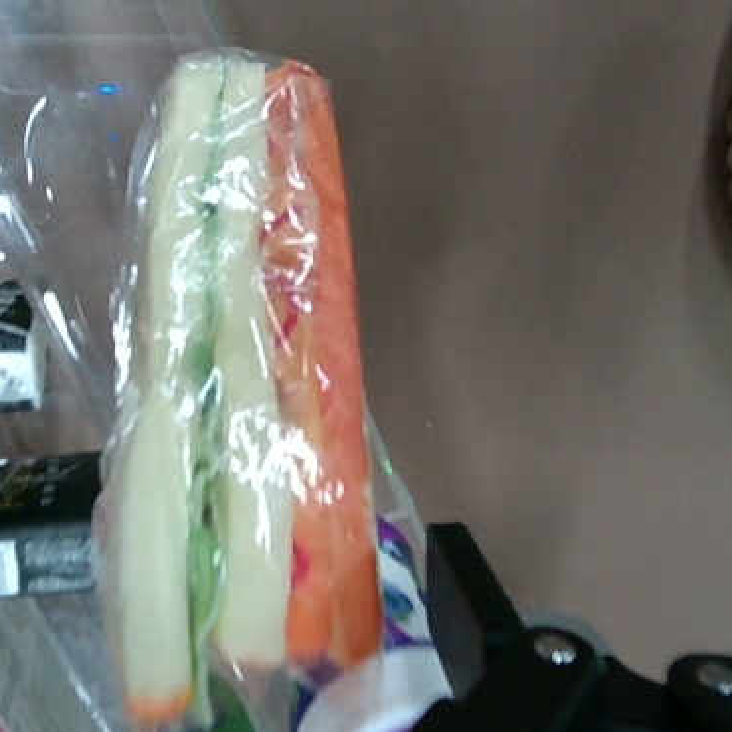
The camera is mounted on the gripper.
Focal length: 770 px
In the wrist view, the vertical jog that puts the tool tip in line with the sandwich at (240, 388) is 30 millimetres up.
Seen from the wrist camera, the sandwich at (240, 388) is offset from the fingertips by 6 millimetres right.
